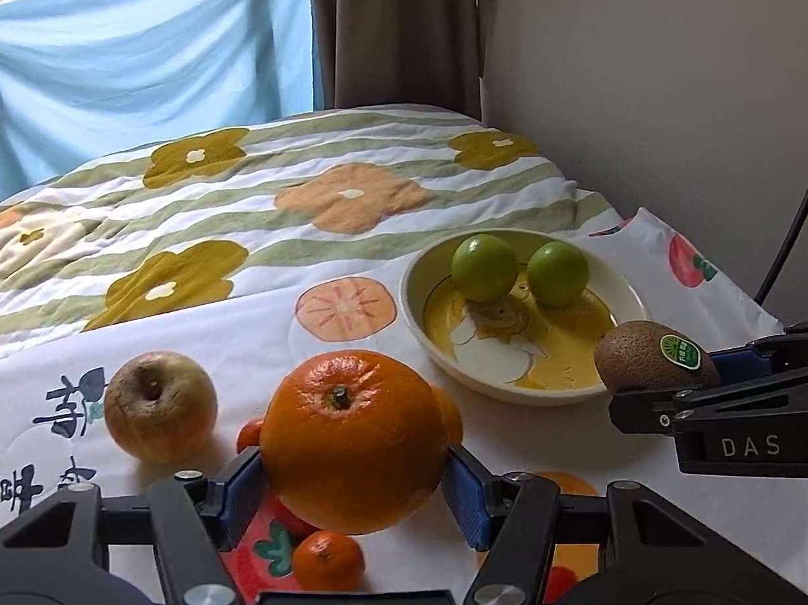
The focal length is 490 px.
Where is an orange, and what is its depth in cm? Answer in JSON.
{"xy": [354, 436], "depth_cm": 12.2}
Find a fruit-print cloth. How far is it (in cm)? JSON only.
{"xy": [298, 320], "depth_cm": 39.9}
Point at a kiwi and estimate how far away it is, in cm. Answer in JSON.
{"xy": [639, 355], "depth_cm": 18.4}
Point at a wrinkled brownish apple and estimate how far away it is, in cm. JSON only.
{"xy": [159, 403], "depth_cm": 26.9}
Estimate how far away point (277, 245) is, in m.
0.79
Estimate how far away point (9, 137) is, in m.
1.22
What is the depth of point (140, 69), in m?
1.26
